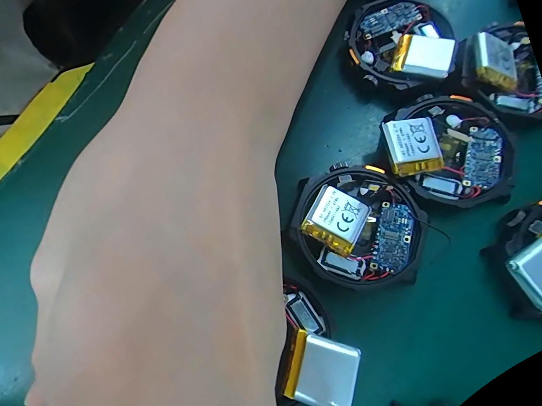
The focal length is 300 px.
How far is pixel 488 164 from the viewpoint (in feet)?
0.390

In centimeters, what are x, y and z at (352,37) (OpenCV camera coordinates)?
(3.9, -7.9, 14.1)

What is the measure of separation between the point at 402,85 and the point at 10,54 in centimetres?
25.4

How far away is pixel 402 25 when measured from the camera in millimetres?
143

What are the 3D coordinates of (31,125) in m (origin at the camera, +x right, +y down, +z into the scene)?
(-0.120, -0.039, 0.149)

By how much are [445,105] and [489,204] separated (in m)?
0.045

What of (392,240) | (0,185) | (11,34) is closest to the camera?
(392,240)

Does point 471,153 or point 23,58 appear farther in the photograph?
point 23,58

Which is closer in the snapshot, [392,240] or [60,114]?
[392,240]

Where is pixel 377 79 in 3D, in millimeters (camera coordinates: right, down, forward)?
(48, -56, 134)

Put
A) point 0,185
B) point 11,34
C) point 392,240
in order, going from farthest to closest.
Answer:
point 11,34 > point 0,185 > point 392,240

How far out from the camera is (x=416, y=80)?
0.432 feet

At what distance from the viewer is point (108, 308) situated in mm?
57

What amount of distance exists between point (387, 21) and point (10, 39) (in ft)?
0.785

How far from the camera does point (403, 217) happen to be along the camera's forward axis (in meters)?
0.116

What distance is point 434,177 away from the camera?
0.394 feet

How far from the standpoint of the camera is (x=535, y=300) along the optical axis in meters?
0.102

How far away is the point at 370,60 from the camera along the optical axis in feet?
0.461

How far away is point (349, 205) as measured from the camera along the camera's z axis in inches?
4.68

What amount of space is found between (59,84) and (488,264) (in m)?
0.218

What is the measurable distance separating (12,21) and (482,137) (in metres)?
0.281

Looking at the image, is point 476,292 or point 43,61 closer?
point 476,292

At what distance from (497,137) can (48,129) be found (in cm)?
20.6
